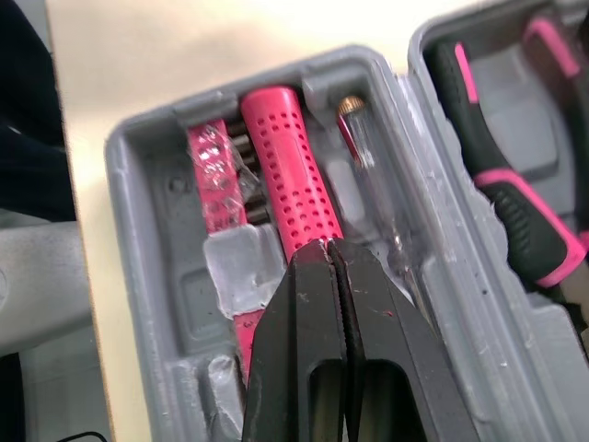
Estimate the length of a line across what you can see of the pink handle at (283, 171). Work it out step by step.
Physical size ~ 2.0 cm
Edge pixels: (265, 178), (315, 161)
Apparent size = sqrt((315 - 265)**2 + (178 - 161)**2) = 53 px
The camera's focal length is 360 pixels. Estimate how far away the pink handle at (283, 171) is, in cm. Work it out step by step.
Depth = focal length * physical size / apparent size = 360 * 2.0 / 53 = 13.6 cm
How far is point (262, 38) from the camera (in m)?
0.169
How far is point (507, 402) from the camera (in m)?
0.112
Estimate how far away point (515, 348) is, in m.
0.116
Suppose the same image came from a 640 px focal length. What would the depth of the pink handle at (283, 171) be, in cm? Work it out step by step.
Depth = focal length * physical size / apparent size = 640 * 2.0 / 53 = 24.2 cm
